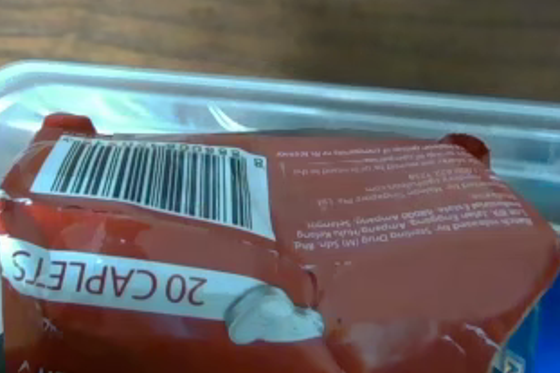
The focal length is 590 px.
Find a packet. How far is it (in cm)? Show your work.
Pixel: (274, 287)
Endpoints: (2, 294), (541, 294)
Apparent size = 541 - 2 = 539 px
Actual size ≈ 6.3 cm
Distance = focal length · actual size / apparent size = 590 · 6.3 / 539 = 6.9 cm
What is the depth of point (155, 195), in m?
0.073
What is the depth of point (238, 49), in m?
0.204
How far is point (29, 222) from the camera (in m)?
0.069
